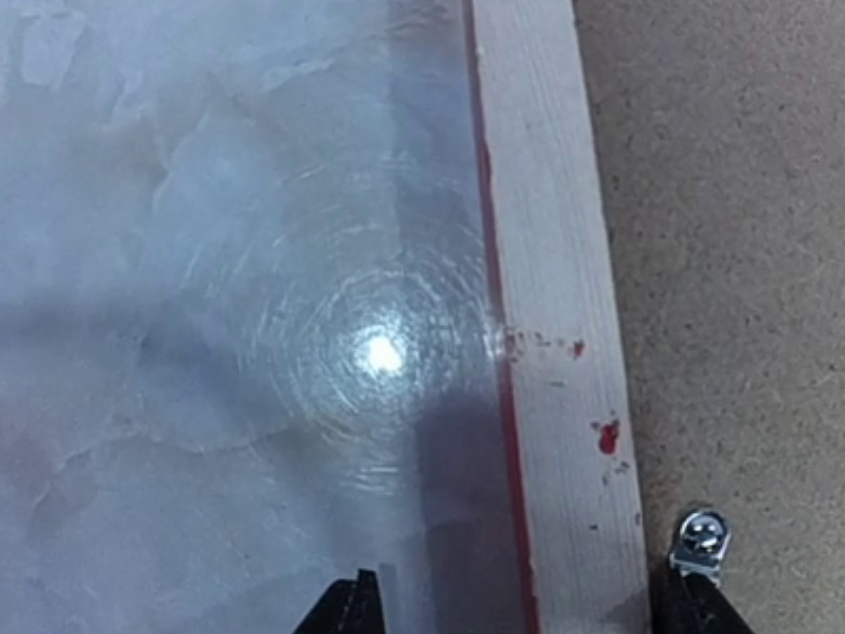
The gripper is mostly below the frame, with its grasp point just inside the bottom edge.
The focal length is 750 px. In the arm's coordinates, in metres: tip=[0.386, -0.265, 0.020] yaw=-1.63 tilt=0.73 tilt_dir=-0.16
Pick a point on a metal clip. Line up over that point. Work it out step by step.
Metal clip: at (698, 539)
Spot straight below the gripper: (518, 611)
Gap right in the image ≈ 0.027 m
Gap up in the image ≈ 0.009 m
Image right, in the arm's axes = (cos(yaw), sin(yaw)) = (cos(-1.63), sin(-1.63)) = (-0.059, -0.998)
Image up, in the arm's axes = (-sin(yaw), cos(yaw)) = (0.998, -0.059)
Move = gap right × image right + gap up × image up = 0.027 × (-0.059, -0.998) + 0.009 × (0.998, -0.059) = (0.007, -0.027) m
Target = tip + move = (0.386, -0.265) + (0.007, -0.027) = (0.393, -0.292) m
Length of the move = √(0.007² + (-0.027)²) = 0.028 m
Already lined up (within 0.02 m)? 0.028 ≥ 0.02, so no
